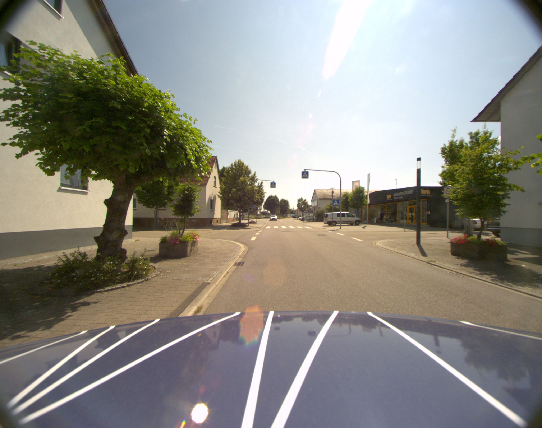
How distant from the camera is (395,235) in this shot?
1493 centimetres

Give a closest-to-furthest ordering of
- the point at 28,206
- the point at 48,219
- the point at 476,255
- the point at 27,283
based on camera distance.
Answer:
the point at 27,283 < the point at 28,206 < the point at 48,219 < the point at 476,255

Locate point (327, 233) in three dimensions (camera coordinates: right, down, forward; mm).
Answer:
(5080, 1601, 17572)

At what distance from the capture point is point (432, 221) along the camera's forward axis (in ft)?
66.0

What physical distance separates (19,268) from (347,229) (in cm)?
2317

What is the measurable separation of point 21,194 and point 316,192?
68.6 metres

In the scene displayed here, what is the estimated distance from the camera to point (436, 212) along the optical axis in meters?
20.0

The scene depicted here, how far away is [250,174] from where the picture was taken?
928 inches

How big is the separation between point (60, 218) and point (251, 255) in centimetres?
663

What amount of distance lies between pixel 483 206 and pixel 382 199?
21571mm

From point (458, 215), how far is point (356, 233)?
10.8 m

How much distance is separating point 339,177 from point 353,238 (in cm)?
930

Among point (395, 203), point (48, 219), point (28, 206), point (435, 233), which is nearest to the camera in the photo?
point (28, 206)

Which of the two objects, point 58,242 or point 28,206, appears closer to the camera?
point 28,206

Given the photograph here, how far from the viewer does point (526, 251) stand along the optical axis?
26.2ft

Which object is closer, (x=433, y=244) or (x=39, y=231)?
(x=39, y=231)

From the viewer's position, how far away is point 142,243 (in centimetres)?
991

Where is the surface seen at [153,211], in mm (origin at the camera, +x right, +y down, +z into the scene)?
(-12484, -468, 20089)

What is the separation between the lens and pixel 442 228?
20085 millimetres

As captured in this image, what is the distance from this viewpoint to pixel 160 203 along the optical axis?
17707mm

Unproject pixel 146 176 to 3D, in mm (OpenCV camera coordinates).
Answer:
(-3253, -1017, 4930)

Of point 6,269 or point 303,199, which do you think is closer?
point 6,269

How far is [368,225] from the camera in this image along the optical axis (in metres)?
27.5
